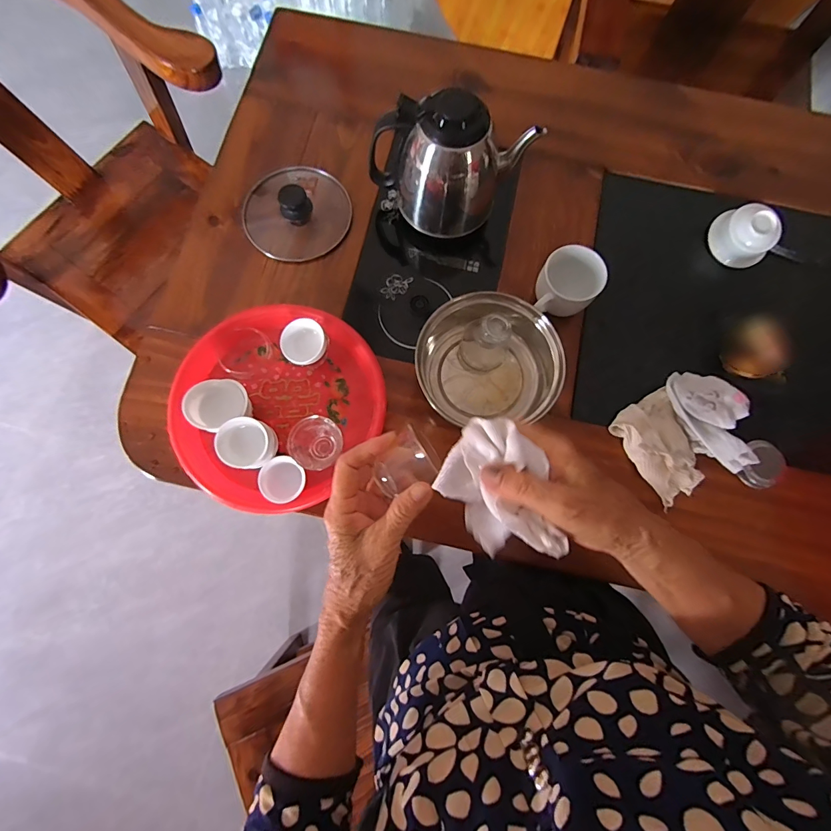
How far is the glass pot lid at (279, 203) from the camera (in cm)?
55.6
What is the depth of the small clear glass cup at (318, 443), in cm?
48.2
